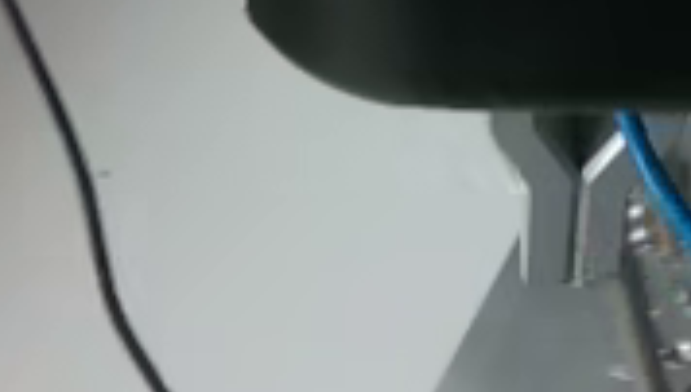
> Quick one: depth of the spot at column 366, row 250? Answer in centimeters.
It's about 128.7 centimeters away.
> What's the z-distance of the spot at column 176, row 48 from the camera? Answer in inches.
The camera is 63.7 inches from the spot at column 176, row 48.
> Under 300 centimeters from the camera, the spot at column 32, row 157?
Yes.
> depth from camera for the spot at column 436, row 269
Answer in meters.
I'd estimate 1.237 meters.
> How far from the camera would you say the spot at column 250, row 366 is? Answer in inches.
Looks like 48.8 inches.
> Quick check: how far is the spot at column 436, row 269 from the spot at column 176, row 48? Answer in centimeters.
Roughly 56.7 centimeters.
